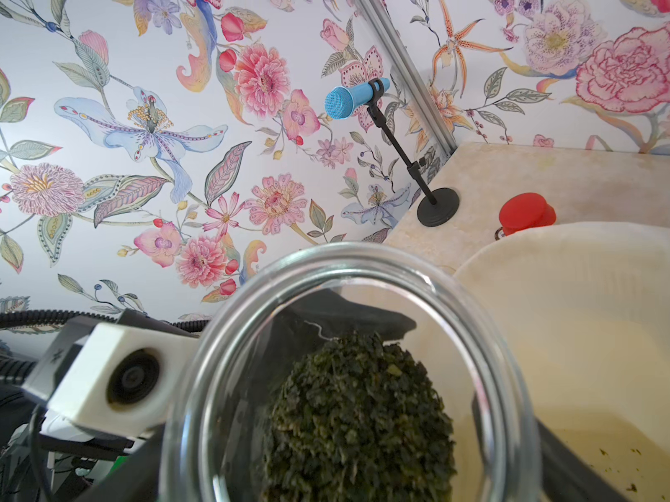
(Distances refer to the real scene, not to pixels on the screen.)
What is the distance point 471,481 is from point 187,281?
2.410 feet

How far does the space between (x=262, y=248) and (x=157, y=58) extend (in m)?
0.41

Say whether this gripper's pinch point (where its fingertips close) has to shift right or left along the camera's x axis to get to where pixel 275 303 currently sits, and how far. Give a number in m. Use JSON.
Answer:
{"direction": "left", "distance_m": 0.023}

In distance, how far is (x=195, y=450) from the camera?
0.07 meters

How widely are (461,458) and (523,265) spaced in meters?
0.21

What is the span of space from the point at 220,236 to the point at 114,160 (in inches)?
9.31

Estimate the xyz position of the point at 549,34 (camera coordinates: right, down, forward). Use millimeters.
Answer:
(352, -330, 427)

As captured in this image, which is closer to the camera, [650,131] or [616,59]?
[616,59]

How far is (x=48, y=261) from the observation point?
0.57 m

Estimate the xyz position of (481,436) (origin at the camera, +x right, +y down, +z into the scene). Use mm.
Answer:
(34, 40, 65)

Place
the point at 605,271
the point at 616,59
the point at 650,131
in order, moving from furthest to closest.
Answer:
the point at 650,131 > the point at 616,59 > the point at 605,271

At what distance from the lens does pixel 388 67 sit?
0.72 m

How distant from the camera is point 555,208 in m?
0.52

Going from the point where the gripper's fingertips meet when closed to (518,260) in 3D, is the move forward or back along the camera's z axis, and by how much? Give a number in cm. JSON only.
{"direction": "forward", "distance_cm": 12.9}

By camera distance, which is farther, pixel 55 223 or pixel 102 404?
pixel 55 223

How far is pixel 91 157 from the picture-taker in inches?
21.54

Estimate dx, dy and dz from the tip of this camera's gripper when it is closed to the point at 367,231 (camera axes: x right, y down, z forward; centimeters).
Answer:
(9.5, -10.4, 76.5)

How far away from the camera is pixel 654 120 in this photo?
1.339 feet

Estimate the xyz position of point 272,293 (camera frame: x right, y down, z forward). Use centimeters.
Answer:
(-1.7, 1.1, 8.0)

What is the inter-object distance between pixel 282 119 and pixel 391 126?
30.7 cm

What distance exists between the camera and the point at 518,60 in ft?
1.63

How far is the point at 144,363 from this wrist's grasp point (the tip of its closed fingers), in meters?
0.08

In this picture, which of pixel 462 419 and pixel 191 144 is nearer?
pixel 462 419

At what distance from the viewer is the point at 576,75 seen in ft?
1.45

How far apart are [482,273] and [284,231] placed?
579mm

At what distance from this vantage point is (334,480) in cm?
6.7

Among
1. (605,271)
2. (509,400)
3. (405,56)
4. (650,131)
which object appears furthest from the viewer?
(405,56)
